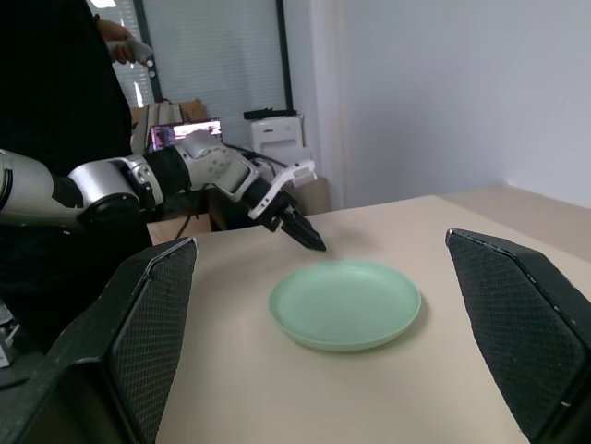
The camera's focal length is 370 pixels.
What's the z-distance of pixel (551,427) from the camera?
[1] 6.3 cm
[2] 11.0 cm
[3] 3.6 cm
[1] 6.3 cm
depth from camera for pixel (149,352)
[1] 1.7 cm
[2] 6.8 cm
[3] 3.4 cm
[2] 6.8 cm
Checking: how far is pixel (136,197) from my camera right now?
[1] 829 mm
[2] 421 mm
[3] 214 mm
[2] 421 mm
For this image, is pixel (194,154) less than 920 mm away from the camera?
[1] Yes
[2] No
[1] Yes
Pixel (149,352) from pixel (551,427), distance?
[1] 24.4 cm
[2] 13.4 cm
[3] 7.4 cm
[3] 7.4 cm
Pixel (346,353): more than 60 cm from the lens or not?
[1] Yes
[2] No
[2] No
